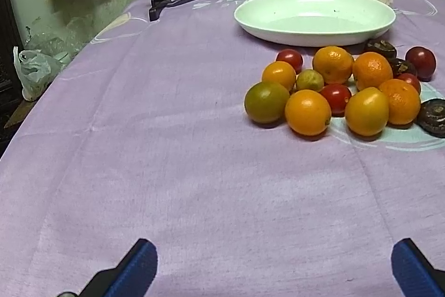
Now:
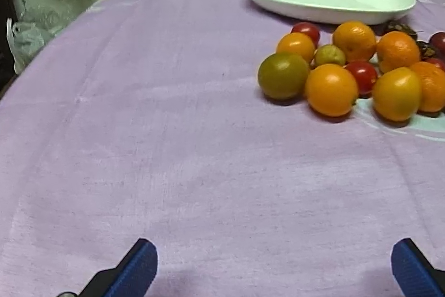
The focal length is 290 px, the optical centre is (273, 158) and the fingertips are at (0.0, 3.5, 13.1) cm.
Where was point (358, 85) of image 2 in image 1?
[331, 107]
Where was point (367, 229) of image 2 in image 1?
[334, 231]
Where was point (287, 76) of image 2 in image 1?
[269, 103]
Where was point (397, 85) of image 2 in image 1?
[365, 104]
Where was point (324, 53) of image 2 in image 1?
[304, 78]
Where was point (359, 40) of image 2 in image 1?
[335, 63]
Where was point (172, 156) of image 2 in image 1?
[173, 177]
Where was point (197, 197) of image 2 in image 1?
[194, 209]
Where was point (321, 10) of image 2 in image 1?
[304, 35]
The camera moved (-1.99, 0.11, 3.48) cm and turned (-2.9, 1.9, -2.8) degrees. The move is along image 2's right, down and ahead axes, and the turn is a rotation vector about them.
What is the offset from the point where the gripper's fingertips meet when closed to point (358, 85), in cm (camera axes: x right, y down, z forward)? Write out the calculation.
Match in image 1: (331, 107)
Lens distortion: small
Corrected for the turn = (331, 107) rotated by (2.9, -1.9, 2.8) degrees = (324, 95)
Parallax in x = 324 - 358 = -34 px
Pixels from centre = 324 - 273 = 51 px
Depth = (focal length · move right - pixels from centre · move ahead) / parallax = (290 · (-1.99) - 51 · 3.48) / (-34) = (-577.1 - 177.48) / (-34) = -754.58 / (-34) = 22.2 cm
Right of the camera ≈ 6.9 cm
Down from the camera ≈ -5.8 cm
Offset = (right, down, depth) - fingertips = (6.9, -5.8, 22.2) - (0.0, 3.5, 13.1) = (6.9, -9.3, 9.1) cm
Between the fingers? no
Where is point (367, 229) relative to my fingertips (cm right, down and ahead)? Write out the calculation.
Match in image 1: (334, 231)
Lens distortion: small
Corrected for the turn = (334, 231) rotated by (2.9, -1.9, 2.8) degrees = (320, 218)
Parallax in x = 320 - 367 = -47 px
Pixels from centre = 320 - 273 = 47 px
Depth = (focal length · move right - pixels from centre · move ahead) / parallax = (290 · (-1.99) - 47 · 3.48) / (-47) = (-577.1 - 163.56) / (-47) = -740.66 / (-47) = 15.8 cm
Right of the camera ≈ 5.5 cm
Down from the camera ≈ 4.1 cm
Offset = (right, down, depth) - fingertips = (5.5, 4.1, 15.8) - (0.0, 3.5, 13.1) = (5.5, 0.6, 2.7) cm
Between the fingers? no
